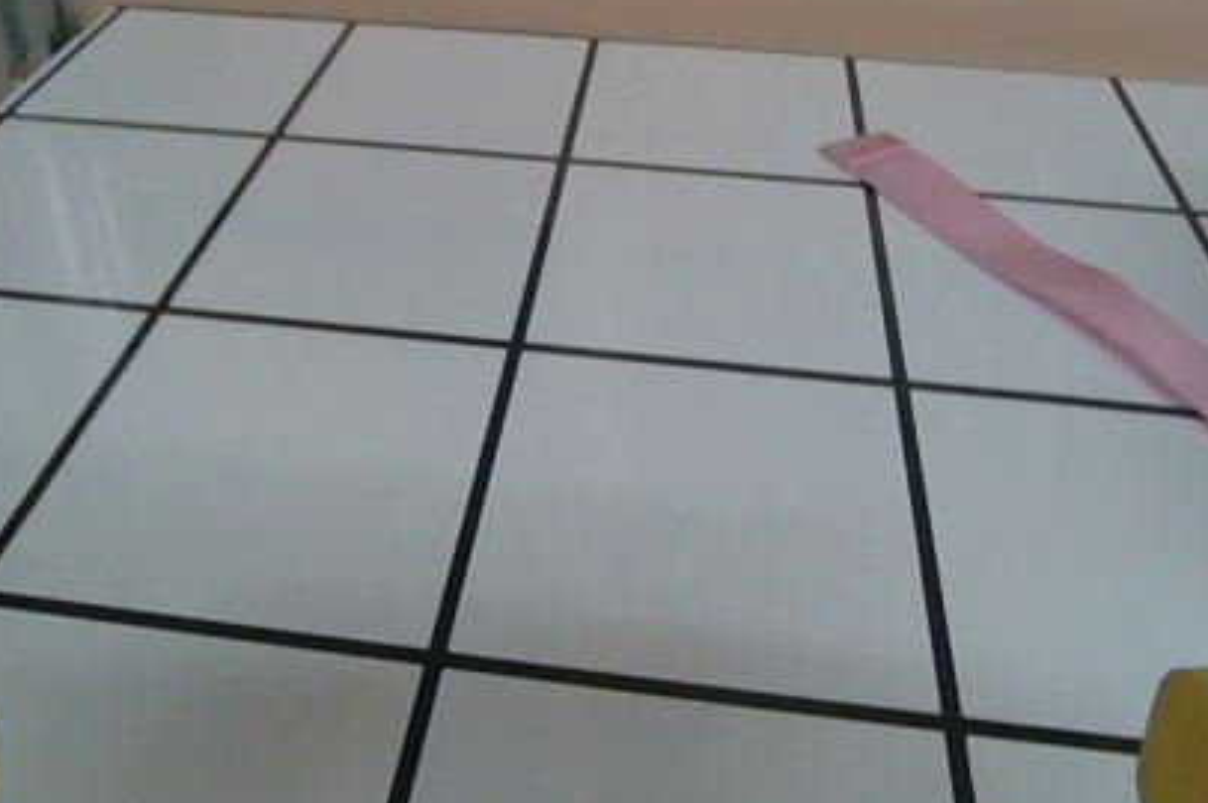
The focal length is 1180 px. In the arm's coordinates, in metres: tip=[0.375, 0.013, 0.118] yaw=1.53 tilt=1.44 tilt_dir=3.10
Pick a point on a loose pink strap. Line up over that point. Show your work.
Loose pink strap: pixel (1147, 337)
Spot straight below the gripper: below the picture
Offset right in the picture ≈ 0.162 m
Offset up in the picture ≈ 0.197 m
Picture right, in the arm's axes = (cos(yaw), sin(yaw)) = (cos(1.53), sin(1.53)) = (0.041, 0.999)
Picture up, in the arm's axes = (-sin(yaw), cos(yaw)) = (-0.999, 0.041)
Move = offset right · picture right + offset up · picture up = 0.162 · (0.041, 0.999) + 0.197 · (-0.999, 0.041) = (-0.190, 0.170) m
New position = tip + move = (0.375, 0.013) + (-0.190, 0.170) = (0.185, 0.183) m
Length of the move = √((-0.190)² + 0.170²) = 0.255 m
Lined up to begin with (within 0.02 m)? 0.255 ≥ 0.02, so no
